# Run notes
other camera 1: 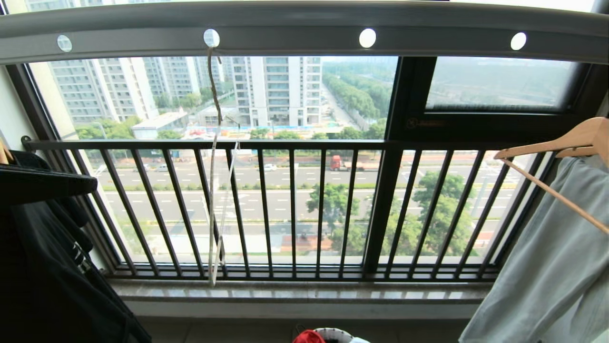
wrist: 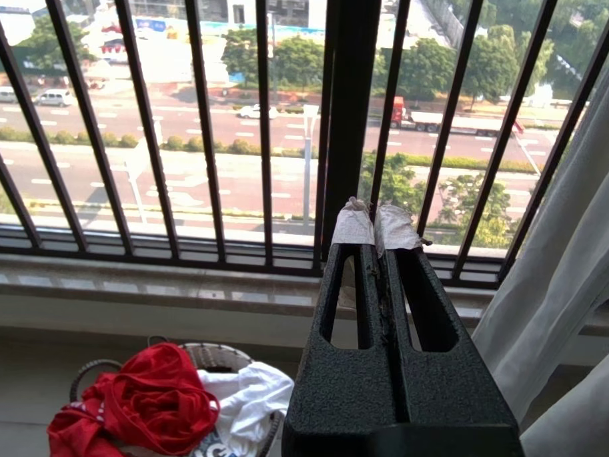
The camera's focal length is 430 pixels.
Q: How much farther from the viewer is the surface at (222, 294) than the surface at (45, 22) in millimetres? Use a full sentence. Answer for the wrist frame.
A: Compared with the surface at (45, 22), the surface at (222, 294) is farther from the lens by 315mm.
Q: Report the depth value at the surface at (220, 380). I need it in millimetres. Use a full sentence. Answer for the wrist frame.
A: The surface at (220, 380) has a depth from the camera of 923mm.
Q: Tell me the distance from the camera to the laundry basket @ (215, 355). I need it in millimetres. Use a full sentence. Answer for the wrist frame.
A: The distance from the camera to the laundry basket @ (215, 355) is 1001mm.
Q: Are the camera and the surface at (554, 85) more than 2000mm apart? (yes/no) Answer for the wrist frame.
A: No
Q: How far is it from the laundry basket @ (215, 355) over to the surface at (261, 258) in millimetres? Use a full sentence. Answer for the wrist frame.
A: As the crow flies, the laundry basket @ (215, 355) to the surface at (261, 258) is 306mm.
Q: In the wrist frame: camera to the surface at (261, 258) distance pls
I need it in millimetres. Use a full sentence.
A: The camera sees the surface at (261, 258) at a depth of 1213mm.
